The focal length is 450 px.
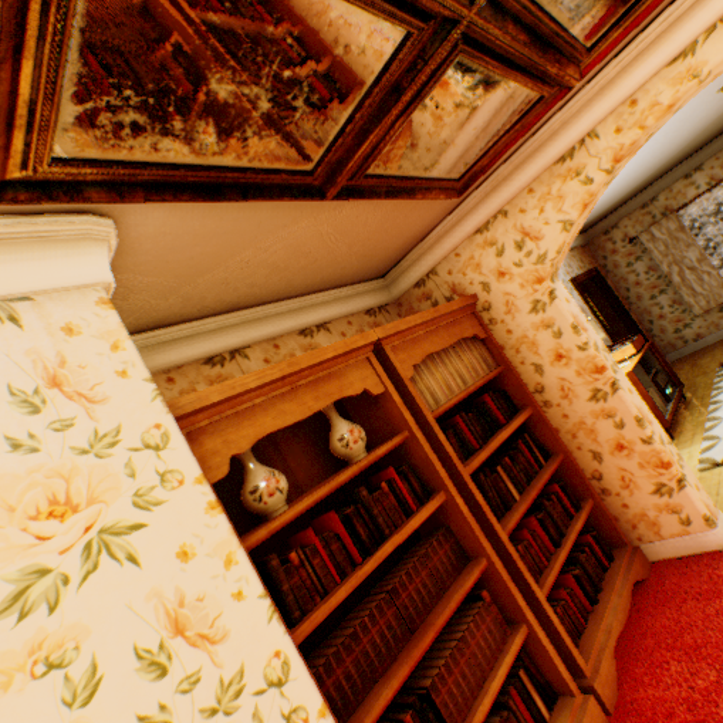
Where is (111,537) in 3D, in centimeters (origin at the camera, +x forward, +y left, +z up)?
(132, 70, -50)

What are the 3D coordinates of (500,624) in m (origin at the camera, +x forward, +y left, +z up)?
(2.50, -0.77, -1.44)

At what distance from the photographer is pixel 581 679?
257 centimetres

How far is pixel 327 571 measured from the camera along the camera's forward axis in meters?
2.06

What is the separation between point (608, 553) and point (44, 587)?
11.7 ft

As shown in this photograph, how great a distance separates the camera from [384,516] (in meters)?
2.38

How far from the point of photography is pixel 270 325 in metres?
3.32

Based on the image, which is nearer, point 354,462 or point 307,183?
point 307,183

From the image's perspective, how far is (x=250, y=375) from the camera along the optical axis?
2.11 m

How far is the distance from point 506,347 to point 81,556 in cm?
330

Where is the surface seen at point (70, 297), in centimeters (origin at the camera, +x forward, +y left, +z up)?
(156, 98, 22)

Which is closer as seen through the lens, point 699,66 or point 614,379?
point 699,66

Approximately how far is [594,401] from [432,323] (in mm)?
1436

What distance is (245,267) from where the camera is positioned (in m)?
2.64

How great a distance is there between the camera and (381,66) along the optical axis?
66.9 inches

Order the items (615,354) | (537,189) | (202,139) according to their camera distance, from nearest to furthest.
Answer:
(202,139) < (537,189) < (615,354)

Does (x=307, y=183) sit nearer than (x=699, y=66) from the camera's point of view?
Yes

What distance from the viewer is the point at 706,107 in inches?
207

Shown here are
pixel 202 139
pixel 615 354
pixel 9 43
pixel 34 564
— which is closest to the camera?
pixel 9 43

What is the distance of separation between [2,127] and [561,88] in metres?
2.78

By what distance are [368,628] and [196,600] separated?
103cm

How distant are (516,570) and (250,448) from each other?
67.2 inches

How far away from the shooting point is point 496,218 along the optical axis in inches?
140
